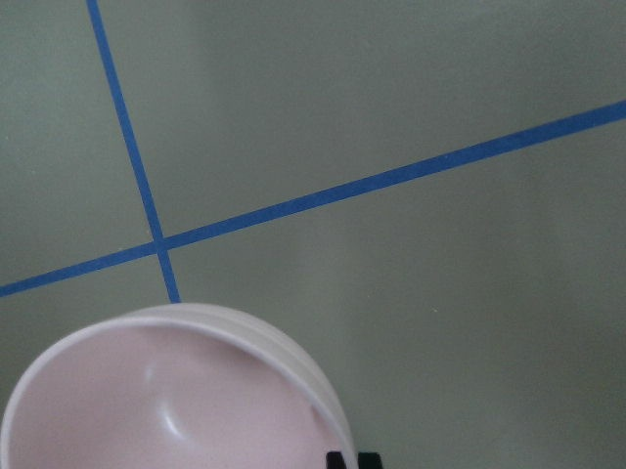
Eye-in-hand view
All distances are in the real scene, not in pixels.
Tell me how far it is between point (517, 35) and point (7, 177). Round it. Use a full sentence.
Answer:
A straight line from point (517, 35) to point (7, 177) would be 43 cm long.
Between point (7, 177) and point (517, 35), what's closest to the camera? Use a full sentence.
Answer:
Measured from the camera, the closer of point (7, 177) and point (517, 35) is point (517, 35).
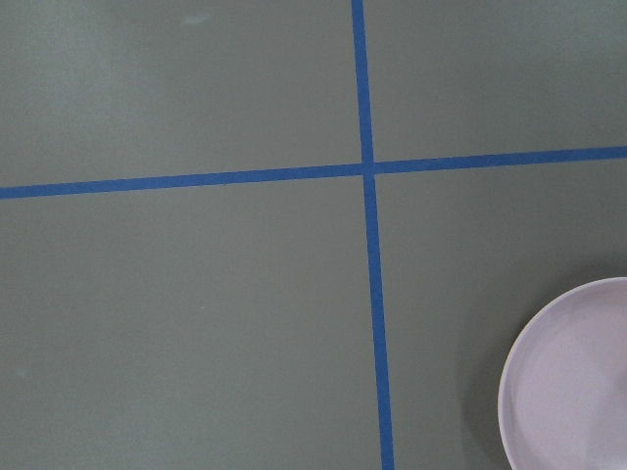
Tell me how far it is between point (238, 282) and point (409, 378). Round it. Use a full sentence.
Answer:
A straight line from point (238, 282) to point (409, 378) would be 16 cm long.
